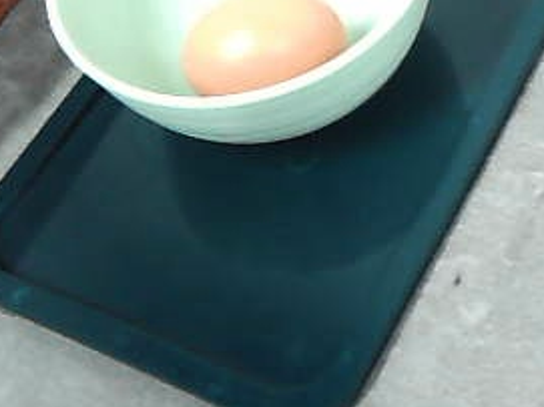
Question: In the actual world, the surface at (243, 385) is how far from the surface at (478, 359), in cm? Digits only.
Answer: 7.5

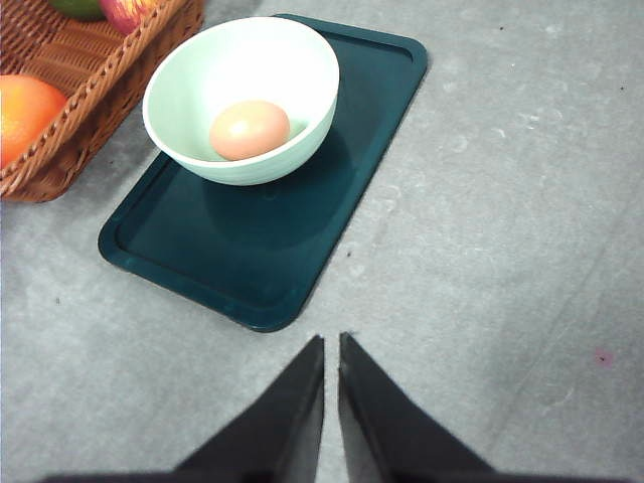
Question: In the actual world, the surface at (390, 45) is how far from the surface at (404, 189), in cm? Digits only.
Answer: 13.9

